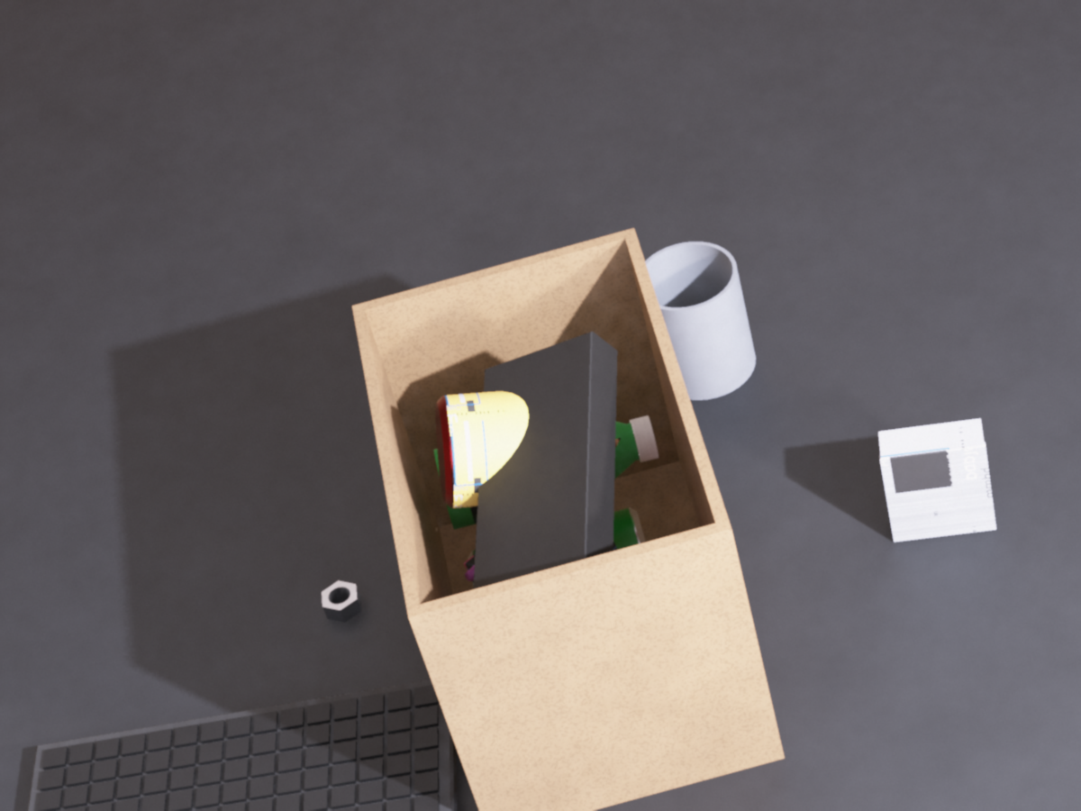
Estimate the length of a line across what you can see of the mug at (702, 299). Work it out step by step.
Physical size ≈ 11.7 cm
Edges: (684, 242), (732, 391)
Apparent size = √((732 − 684)² + (391 − 242)²) = 157 px
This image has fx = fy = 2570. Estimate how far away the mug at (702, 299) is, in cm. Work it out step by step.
Depth = focal length × physical size / apparent size = 2570 × 11.7 / 157 = 191.5 cm
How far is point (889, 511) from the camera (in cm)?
177.2
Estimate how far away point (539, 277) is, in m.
1.756
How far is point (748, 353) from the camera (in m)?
1.936
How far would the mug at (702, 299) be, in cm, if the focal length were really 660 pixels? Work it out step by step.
Depth = focal length × physical size / apparent size = 660 × 11.7 / 157 = 49.2 cm
